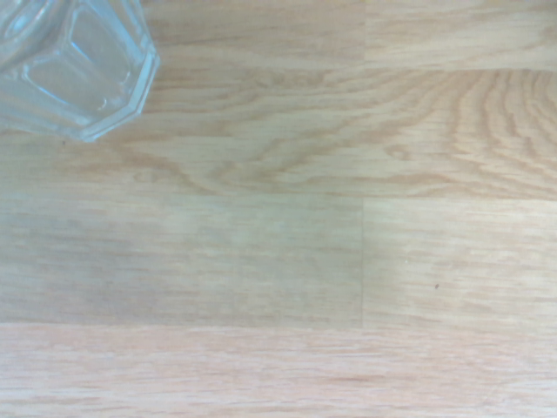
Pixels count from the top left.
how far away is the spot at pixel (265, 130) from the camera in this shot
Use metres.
0.220 metres.

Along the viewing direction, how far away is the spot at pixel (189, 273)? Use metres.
0.221 metres.

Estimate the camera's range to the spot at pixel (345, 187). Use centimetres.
21.8 centimetres.

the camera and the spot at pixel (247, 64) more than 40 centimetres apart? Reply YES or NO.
NO.

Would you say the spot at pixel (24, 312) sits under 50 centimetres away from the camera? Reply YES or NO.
YES.

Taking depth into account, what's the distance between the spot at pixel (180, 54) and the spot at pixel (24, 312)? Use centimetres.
12.6 centimetres.

